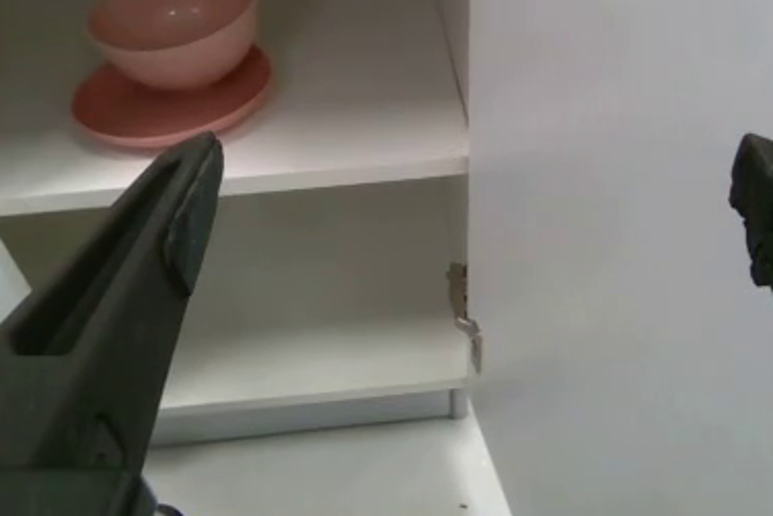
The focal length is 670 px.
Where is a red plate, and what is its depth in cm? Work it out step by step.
Position in the image: (171, 109)
Endpoints: (72, 115), (268, 91)
Apparent size = √((268 - 72)² + (115 - 91)²) = 197 px
Physical size ≈ 16.2 cm
Depth = focal length × physical size / apparent size = 670 × 16.2 / 197 = 55.1 cm
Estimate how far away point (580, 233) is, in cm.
33.7
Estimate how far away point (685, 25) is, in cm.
21.9
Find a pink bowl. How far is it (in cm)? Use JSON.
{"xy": [175, 17], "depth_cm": 61.1}
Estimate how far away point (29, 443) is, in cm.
6.4
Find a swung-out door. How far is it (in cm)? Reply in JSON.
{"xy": [767, 46], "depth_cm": 18.6}
